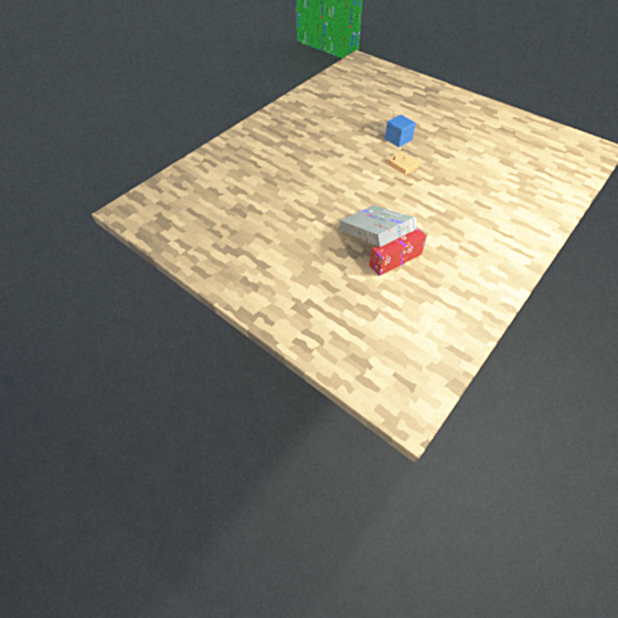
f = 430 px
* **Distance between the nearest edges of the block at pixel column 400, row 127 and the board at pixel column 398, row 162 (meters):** 0.036 m
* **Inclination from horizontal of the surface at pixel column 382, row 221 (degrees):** 26 degrees
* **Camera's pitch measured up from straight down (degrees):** 35 degrees
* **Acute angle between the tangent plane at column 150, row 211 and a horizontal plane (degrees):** 0 degrees
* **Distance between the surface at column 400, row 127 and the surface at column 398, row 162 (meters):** 0.108 m
